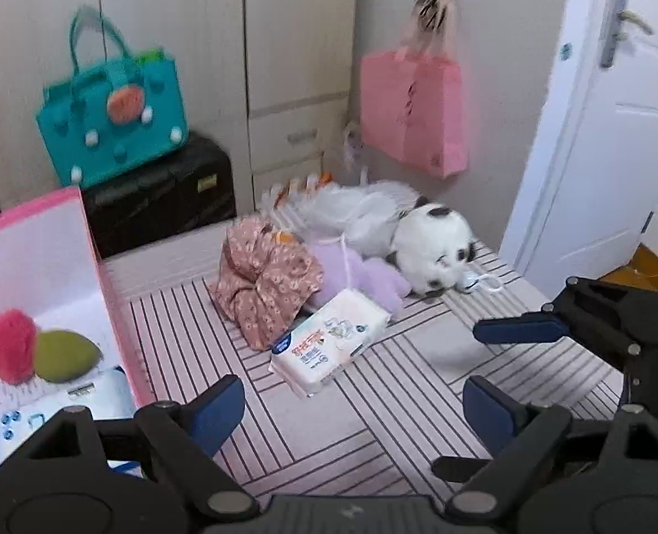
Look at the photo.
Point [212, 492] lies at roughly 6.2 cm from the camera.
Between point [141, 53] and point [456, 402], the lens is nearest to point [456, 402].
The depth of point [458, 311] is 35.8 cm.
